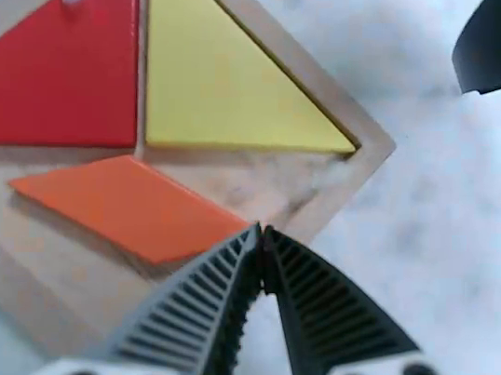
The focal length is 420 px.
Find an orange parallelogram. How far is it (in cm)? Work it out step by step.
Position in the image: (128, 206)
Opposite edges: (109, 241), (150, 166)
Apparent span = sqrt((150 - 109)**2 + (241 - 166)**2) = 85 px
Actual span ~ 2.5 cm
Distance = focal length * actual span / apparent span = 420 * 2.5 / 85 = 12.4 cm
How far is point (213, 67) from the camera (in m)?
0.14
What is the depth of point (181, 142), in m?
0.13
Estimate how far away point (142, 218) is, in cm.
12.9
